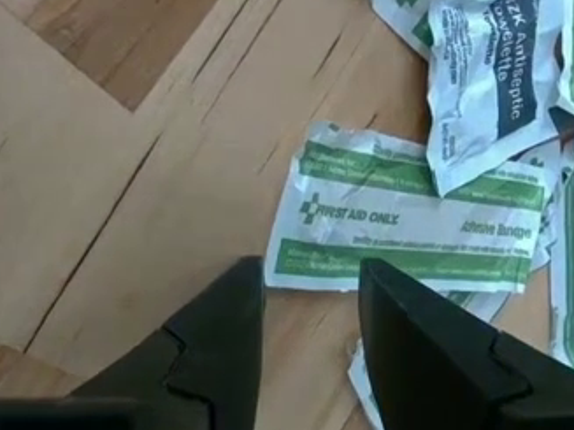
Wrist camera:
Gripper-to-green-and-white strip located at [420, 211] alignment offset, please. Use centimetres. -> You'd go 2.9 cm right and 0.3 cm up.
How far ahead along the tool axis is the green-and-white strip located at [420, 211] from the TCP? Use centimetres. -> Approx. 3.1 cm.
